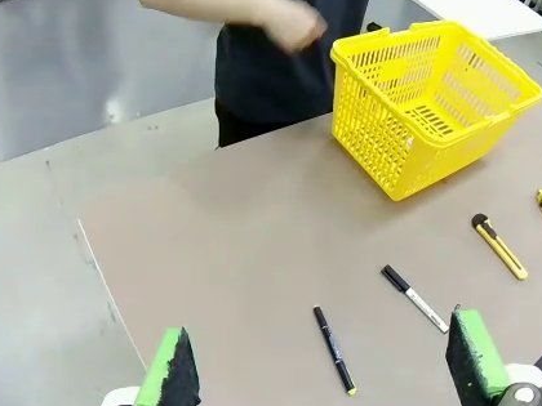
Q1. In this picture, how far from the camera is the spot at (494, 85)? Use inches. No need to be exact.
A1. The depth is 32 in.

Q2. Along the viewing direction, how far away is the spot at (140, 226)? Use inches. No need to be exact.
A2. Depth: 27 in.

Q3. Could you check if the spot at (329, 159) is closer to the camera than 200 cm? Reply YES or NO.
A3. YES

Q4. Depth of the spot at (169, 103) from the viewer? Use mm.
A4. 2219 mm, roughly.

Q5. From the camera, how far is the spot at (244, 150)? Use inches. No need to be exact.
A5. Looks like 32 in.

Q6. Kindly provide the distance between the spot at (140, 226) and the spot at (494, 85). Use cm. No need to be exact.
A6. About 70 cm, straight-line.

